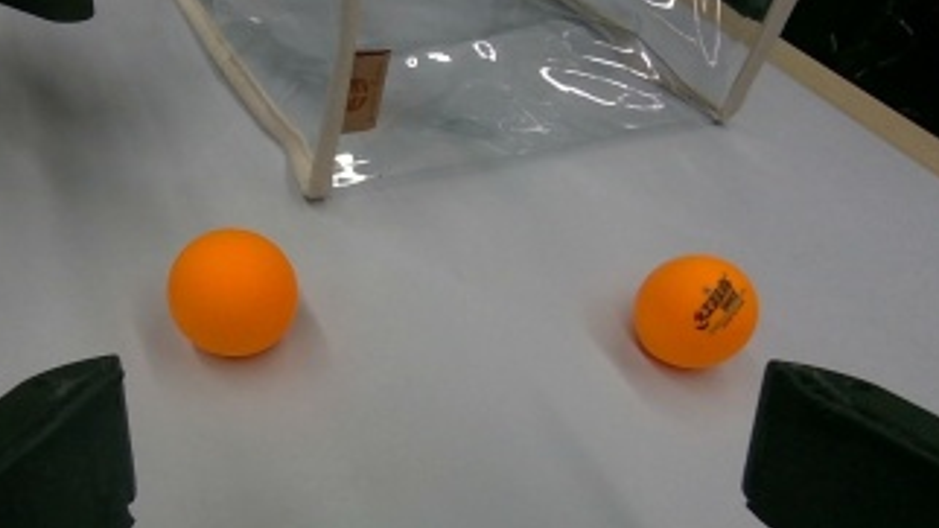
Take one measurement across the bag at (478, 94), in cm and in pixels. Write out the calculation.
Actual size ~ 26.3 cm
Edges: (240, 94), (745, 94)
Apparent size = 745 - 240 = 505 px
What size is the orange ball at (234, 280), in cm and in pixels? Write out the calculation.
Actual size ~ 3.8 cm
Edges: (234, 228), (234, 354)
Apparent size = 354 - 228 = 126 px
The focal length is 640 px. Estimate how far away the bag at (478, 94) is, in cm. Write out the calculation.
Distance from the camera = focal length * actual size / apparent size = 640 * 26.3 / 505 = 33.3 cm
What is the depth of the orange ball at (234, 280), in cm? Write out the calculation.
Distance from the camera = focal length * actual size / apparent size = 640 * 3.8 / 126 = 19.3 cm
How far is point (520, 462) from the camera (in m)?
0.197
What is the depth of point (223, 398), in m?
0.197
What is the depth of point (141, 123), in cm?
27.7
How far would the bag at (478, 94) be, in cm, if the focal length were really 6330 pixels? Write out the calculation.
Distance from the camera = focal length * actual size / apparent size = 6330 * 26.3 / 505 = 329.7 cm
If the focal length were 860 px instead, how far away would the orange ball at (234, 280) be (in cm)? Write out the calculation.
Distance from the camera = focal length * actual size / apparent size = 860 * 3.8 / 126 = 25.9 cm
